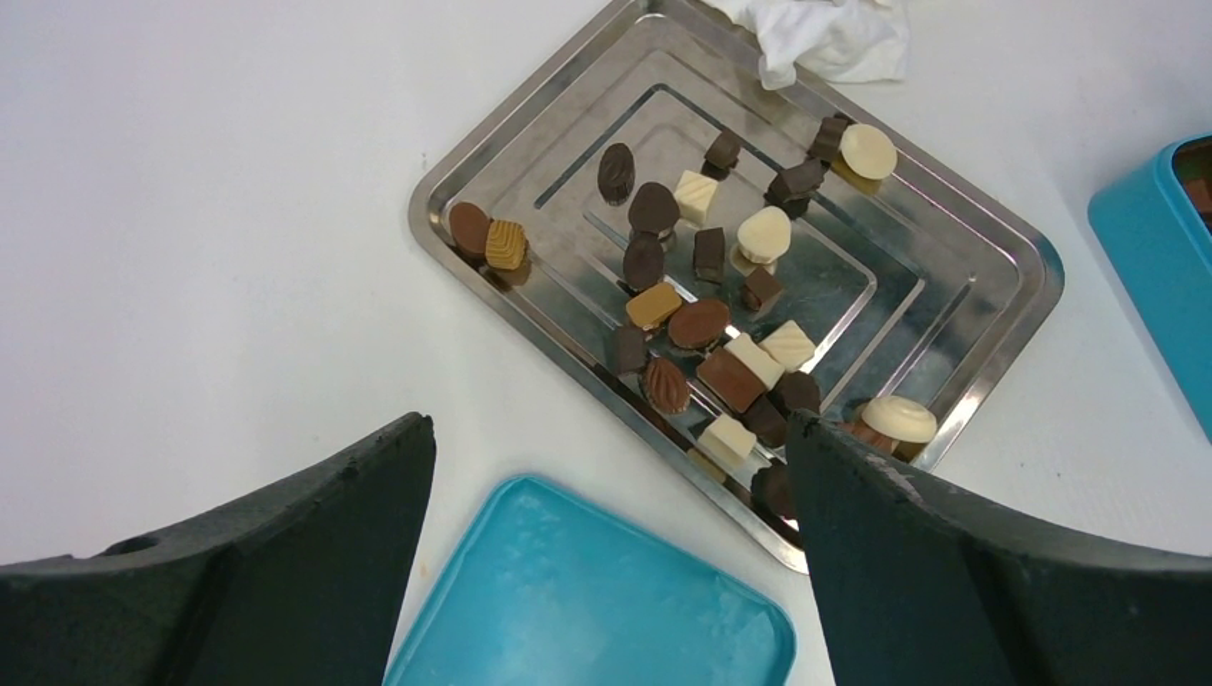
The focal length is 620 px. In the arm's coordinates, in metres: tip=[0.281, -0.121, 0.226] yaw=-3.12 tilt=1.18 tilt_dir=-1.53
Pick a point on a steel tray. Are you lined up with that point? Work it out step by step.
Steel tray: at (919, 275)
Where the gripper would land, going straight down: (629, 485)
Gap right in the image ~ 0.183 m
Gap up in the image ~ 0.125 m
Image right, in the arm's axes = (cos(yaw), sin(yaw)) = (cos(-3.12), sin(-3.12)) = (-1.000, -0.022)
Image up, in the arm's axes = (-sin(yaw), cos(yaw)) = (0.022, -1.000)
Move = gap right * image right + gap up * image up = 0.183 * (-1.000, -0.022) + 0.125 * (0.022, -1.000) = (-0.180, -0.129) m
Goal = tip + move = (0.281, -0.121) + (-0.180, -0.129) = (0.101, -0.250) m
Distance to move = sqrt((-0.180)**2 + (-0.129)**2) = 0.221 m
Lined up (within 0.02 m)? 0.221 >= 0.02, so no
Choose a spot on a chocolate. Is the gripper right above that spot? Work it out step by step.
Chocolate: at (616, 167)
Where the gripper would land, going straight down: (629, 485)
Gap right in the image ~ -0.005 m
Gap up in the image ~ 0.197 m
Image right, in the arm's axes = (cos(yaw), sin(yaw)) = (cos(-3.12), sin(-3.12)) = (-1.000, -0.022)
Image up, in the arm's axes = (-sin(yaw), cos(yaw)) = (0.022, -1.000)
Move = gap right * image right + gap up * image up = -0.005 * (-1.000, -0.022) + 0.197 * (0.022, -1.000) = (0.009, -0.197) m
Goal = tip + move = (0.281, -0.121) + (0.009, -0.197) = (0.290, -0.318) m
Distance to move = sqrt(0.009**2 + (-0.197)**2) = 0.197 m
Lined up (within 0.02 m)? 0.197 >= 0.02, so no
